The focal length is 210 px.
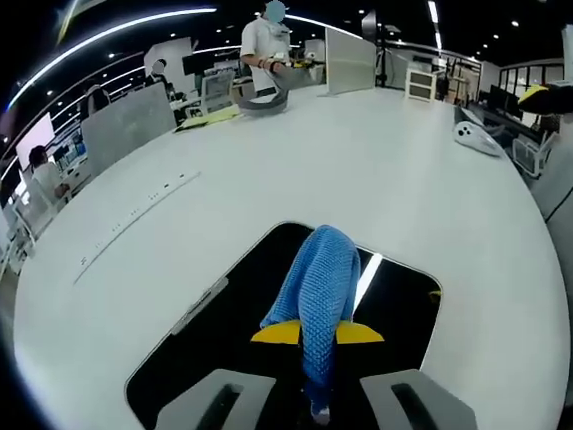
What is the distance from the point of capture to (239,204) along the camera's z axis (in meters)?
0.250

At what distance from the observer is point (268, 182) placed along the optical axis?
0.917 feet

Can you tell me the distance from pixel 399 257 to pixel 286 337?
0.127m

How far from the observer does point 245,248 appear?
19.3 centimetres

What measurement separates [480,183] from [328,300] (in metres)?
0.341

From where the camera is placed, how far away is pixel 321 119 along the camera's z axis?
514 millimetres

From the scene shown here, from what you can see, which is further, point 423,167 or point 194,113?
point 194,113

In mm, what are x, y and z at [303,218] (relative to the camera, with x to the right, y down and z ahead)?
(17, 4, 215)

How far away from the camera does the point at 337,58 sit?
0.814m

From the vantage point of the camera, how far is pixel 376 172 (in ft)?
0.898

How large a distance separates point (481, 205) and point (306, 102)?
73.5 centimetres

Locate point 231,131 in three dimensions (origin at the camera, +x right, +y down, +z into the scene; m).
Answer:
(-0.151, -0.224, 0.524)

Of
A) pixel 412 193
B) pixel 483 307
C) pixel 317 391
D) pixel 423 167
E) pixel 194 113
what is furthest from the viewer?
pixel 194 113

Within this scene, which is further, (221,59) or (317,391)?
(221,59)

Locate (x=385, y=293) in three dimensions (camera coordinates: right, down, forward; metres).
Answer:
(0.071, 0.057, 0.133)

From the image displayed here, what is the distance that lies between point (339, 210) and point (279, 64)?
133.4cm

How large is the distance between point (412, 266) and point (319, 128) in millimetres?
385

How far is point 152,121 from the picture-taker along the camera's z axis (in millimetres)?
770

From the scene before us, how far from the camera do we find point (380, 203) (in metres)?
0.220

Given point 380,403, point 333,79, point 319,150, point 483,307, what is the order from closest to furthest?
1. point 380,403
2. point 483,307
3. point 319,150
4. point 333,79

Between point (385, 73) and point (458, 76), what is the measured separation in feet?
14.642

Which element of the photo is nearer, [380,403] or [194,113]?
[380,403]

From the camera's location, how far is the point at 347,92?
1.003m
